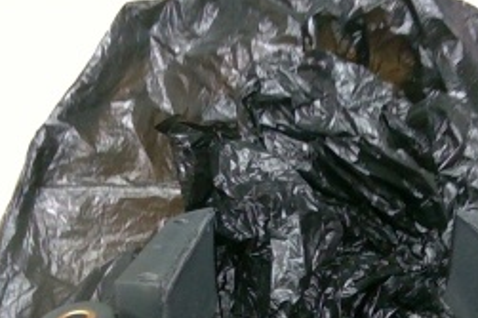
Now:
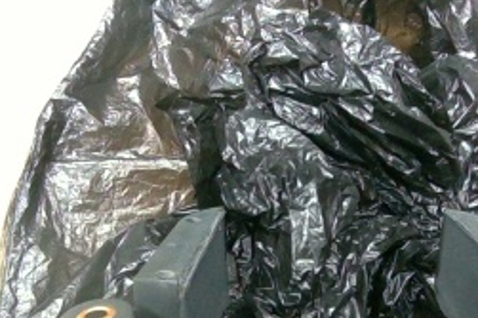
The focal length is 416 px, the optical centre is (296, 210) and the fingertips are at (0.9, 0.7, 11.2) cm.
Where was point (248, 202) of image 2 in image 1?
[235, 228]
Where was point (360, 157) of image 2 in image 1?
[347, 194]
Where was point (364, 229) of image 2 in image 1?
[345, 265]
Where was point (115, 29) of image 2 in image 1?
[111, 54]
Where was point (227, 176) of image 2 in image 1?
[217, 201]
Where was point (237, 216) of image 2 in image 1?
[223, 240]
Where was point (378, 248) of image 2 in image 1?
[355, 285]
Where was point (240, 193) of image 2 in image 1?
[228, 219]
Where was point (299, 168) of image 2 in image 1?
[286, 200]
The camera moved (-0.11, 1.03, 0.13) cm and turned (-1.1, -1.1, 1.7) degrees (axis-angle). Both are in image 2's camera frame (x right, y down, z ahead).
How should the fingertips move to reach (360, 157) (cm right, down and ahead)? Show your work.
In image 1: (347, 194)
Lens distortion: small
With the camera's turn undone = (347, 194) rotated by (1.1, 1.1, -1.7) degrees = (355, 184)
Shift in y = 184 - 157 = 27 px
Pixels from centre = 184 - 210 = -26 px
Depth = (focal length * move down - pixels from centre * move ahead) / shift = (416 * 1.03 - (-26) * 0.13) / 27 = (428.48 - (-3.38)) / 27 = 431.86 / 27 = 16.0 cm
Right of the camera = (x - centre x) * depth / focal length = (360 - 296) * 16.0 / 416 = 2.5 cm
Down from the camera = (y - centre y) * depth / focal length = (157 - 210) * 16.0 / 416 = -2.0 cm
Offset = (right, down, depth) - fingertips = (2.5, -2.0, 16.0) - (0.9, 0.7, 11.2) = (1.6, -2.7, 4.8) cm
Would closing now pinch that exact spot? no
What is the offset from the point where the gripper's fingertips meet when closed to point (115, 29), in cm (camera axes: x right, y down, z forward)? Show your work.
In image 1: (111, 54)
Lens distortion: small
With the camera's turn undone = (111, 54) rotated by (1.1, 1.1, -1.7) degrees = (115, 52)
Shift in y = 52 - 29 = 23 px
Pixels from centre = 52 - 210 = -158 px
Depth = (focal length * move down - pixels from centre * move ahead) / shift = (416 * 1.03 - (-158) * 0.13) / 23 = (428.48 - (-20.54)) / 23 = 449.02 / 23 = 19.5 cm
Right of the camera ≈ -8.6 cm
Down from the camera ≈ -8.6 cm
Offset = (right, down, depth) - fingertips = (-8.6, -8.6, 19.5) - (0.9, 0.7, 11.2) = (-9.5, -9.3, 8.3) cm
Would closing now pinch that exact spot? no
